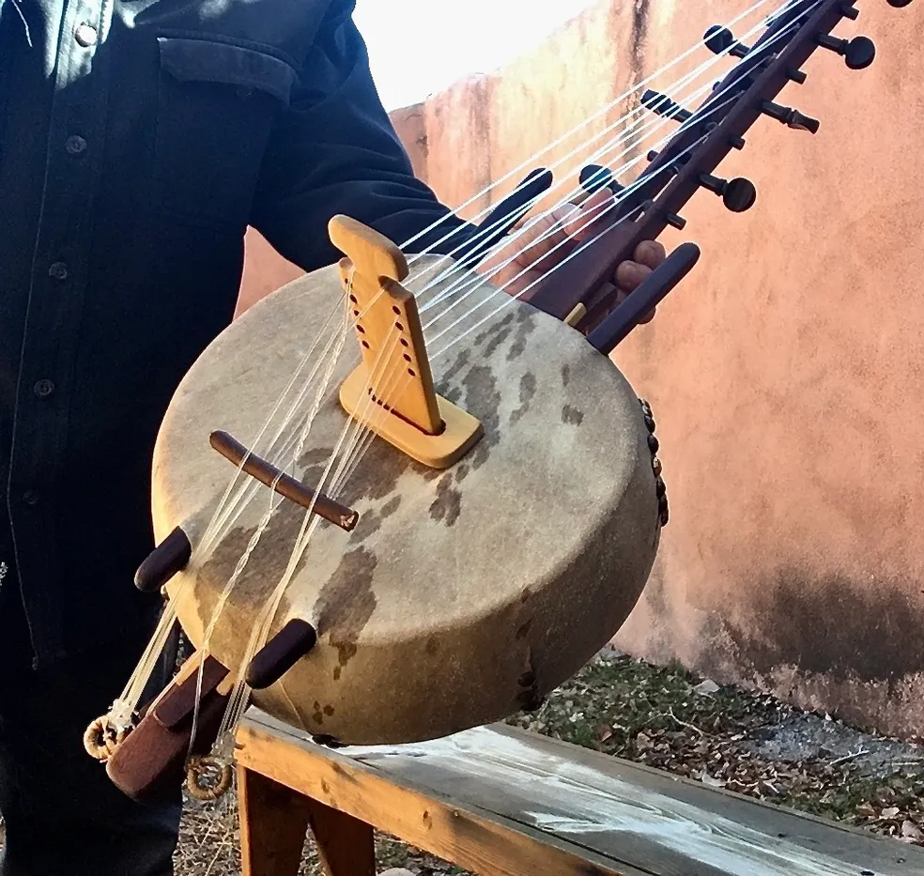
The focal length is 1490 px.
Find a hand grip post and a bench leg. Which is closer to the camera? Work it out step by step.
Hand grip post: pixel (644, 299), depth ≈ 89.4 cm
Bench leg: pixel (270, 825), depth ≈ 143.0 cm
Comparison: 89.4 < 143.0
Closer to the camera: hand grip post
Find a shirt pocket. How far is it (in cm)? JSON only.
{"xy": [214, 127], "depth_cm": 118.2}
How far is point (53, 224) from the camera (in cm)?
112.3
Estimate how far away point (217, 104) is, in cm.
118.7
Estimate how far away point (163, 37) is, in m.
1.15
